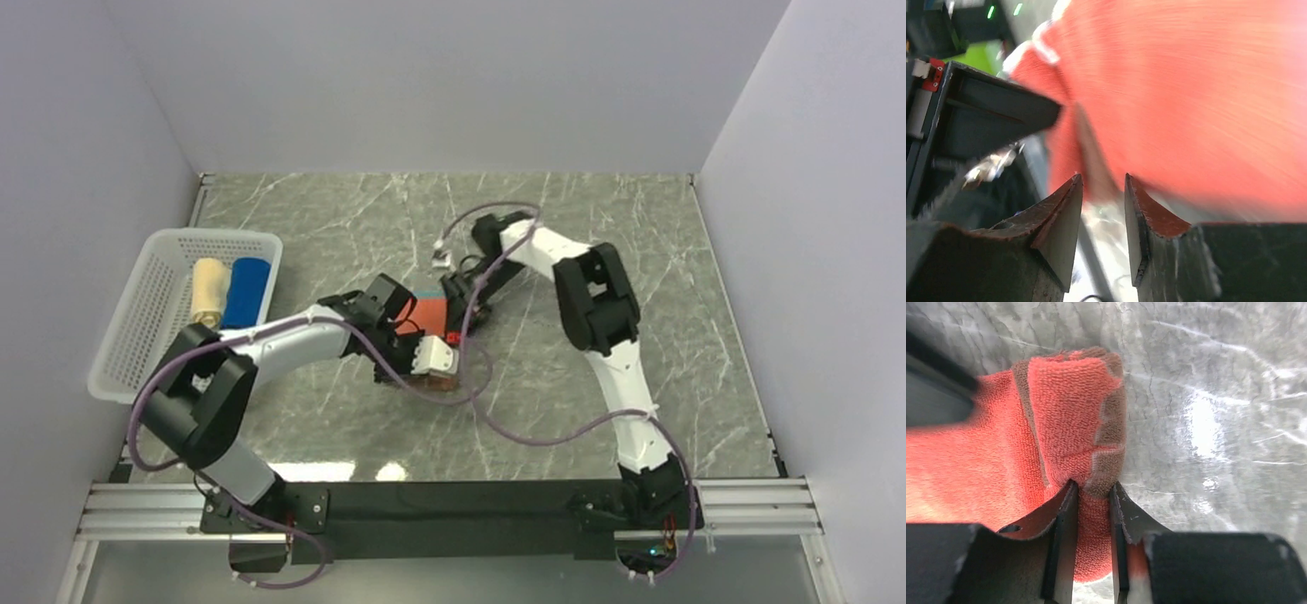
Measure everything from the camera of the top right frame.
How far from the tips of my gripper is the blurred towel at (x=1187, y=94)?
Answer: 7.4 cm
